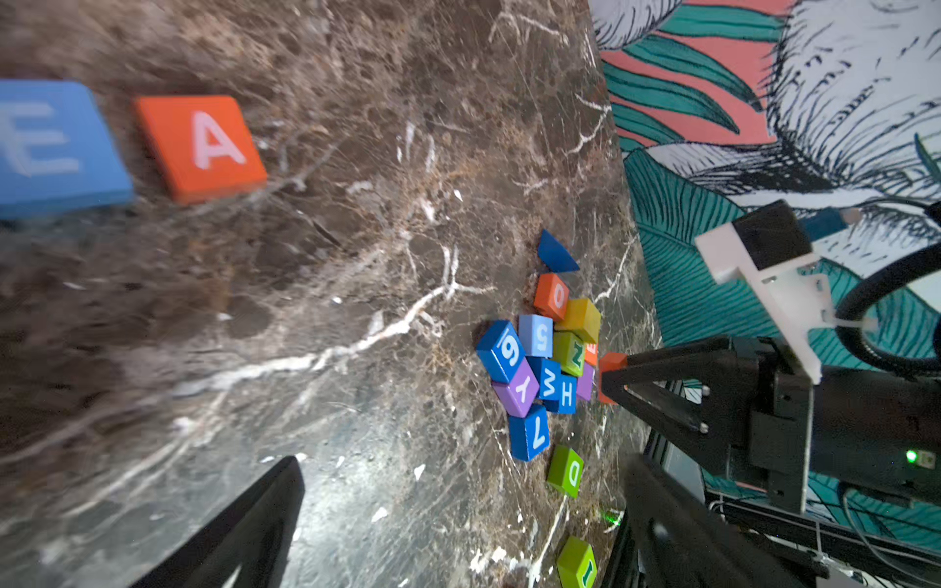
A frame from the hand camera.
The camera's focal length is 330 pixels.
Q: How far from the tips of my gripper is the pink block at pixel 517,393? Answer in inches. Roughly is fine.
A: 6 inches.
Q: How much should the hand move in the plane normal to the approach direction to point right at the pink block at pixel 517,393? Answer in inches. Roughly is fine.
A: Right: 2 inches, down: 3 inches.
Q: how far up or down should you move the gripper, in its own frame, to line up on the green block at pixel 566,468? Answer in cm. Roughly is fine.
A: Down: 16 centimeters.
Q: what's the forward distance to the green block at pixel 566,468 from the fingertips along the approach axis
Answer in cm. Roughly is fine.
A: 12 centimeters.
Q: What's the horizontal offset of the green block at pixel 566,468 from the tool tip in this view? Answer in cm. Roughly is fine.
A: Right: 9 centimeters.
